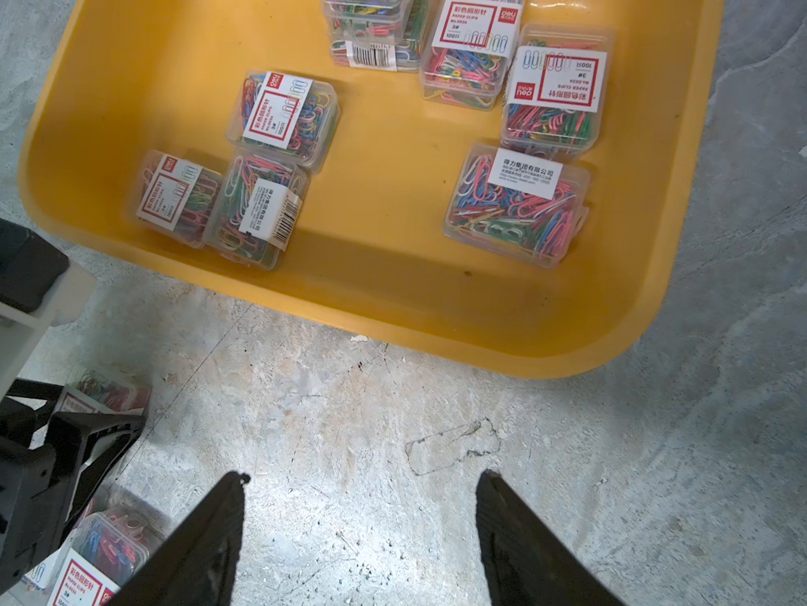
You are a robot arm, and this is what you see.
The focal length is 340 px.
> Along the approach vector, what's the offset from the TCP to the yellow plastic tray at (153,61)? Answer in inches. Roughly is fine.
10 inches
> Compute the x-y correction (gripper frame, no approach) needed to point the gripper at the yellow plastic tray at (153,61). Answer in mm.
left by 168 millimetres, up by 126 millimetres
